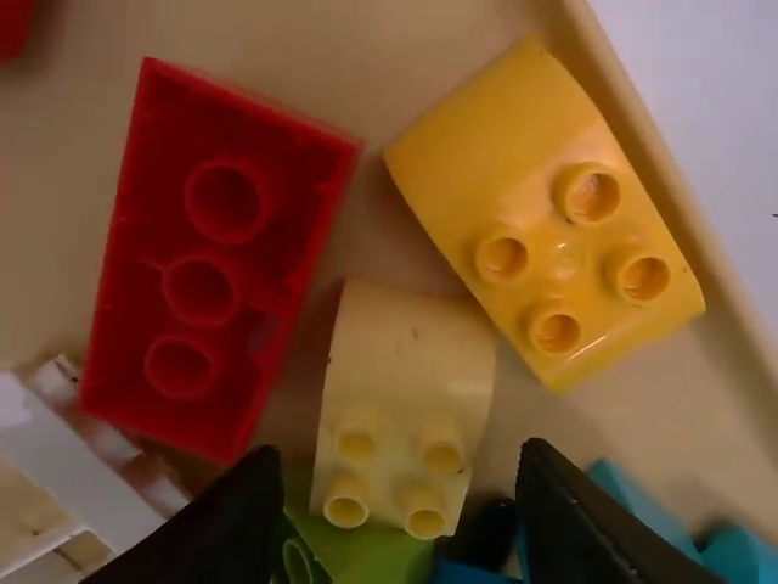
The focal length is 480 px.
Relative to the pale yellow block @ (x=407, y=347), the red block @ (x=286, y=170) is on the left in the image.
To line up with the gripper, the deeper yellow block @ (x=547, y=207) should be shifted sideways, as seen in the image, to the left.
Sliding the deeper yellow block @ (x=547, y=207) over to the pale yellow block @ (x=407, y=347) would move it in the image in this vertical direction: down.
In this shot, the vertical image direction of the green block @ (x=366, y=554) with respect to the deeper yellow block @ (x=547, y=207) is down.
To place the deeper yellow block @ (x=547, y=207) at the green block @ (x=366, y=554), the robot would have to move it horizontally to the left in the image.
Vertical direction in the photo, the green block @ (x=366, y=554) to the red block @ (x=286, y=170): up.
